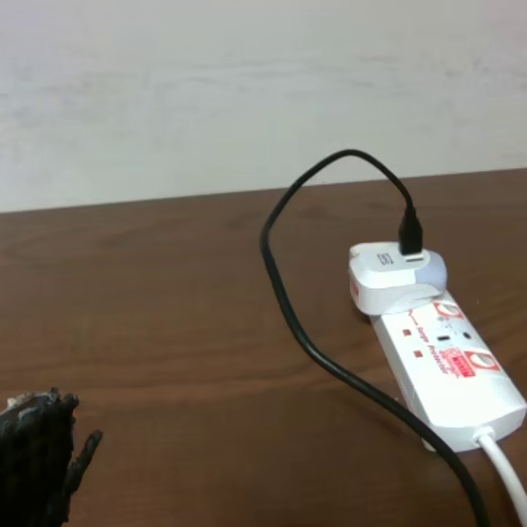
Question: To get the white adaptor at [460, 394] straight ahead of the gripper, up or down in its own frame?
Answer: Go down.

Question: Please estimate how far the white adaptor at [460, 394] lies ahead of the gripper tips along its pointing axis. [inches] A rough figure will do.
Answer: Close to 6 in.

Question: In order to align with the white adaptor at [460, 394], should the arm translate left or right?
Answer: Should be right.

